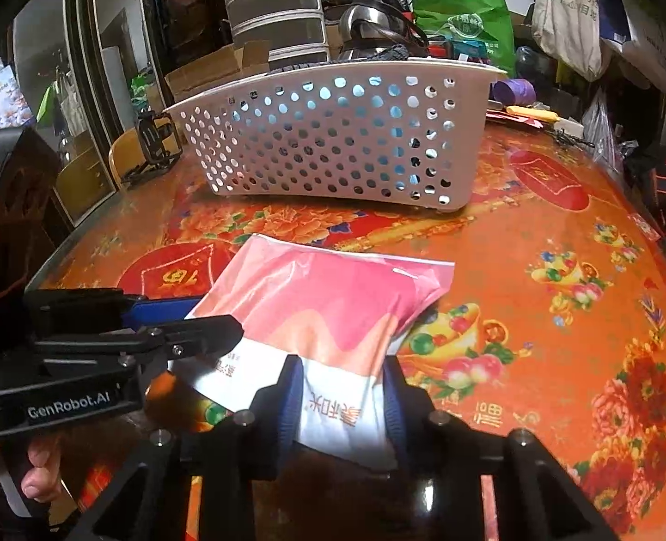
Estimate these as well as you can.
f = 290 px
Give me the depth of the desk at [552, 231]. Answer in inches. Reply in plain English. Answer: Seen from the camera, the desk at [552, 231] lies at a depth of 7.4 inches.
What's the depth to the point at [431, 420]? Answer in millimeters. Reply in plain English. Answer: The estimated depth of the point at [431, 420] from the camera is 72 millimeters.
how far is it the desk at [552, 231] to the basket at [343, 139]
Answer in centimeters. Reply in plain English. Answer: Measured in 3D, the distance from the desk at [552, 231] to the basket at [343, 139] is 18.9 centimeters.
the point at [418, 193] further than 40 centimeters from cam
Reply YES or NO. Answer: NO
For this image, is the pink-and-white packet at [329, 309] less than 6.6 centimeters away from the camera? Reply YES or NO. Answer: NO
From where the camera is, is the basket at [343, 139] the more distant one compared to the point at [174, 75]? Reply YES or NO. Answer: NO
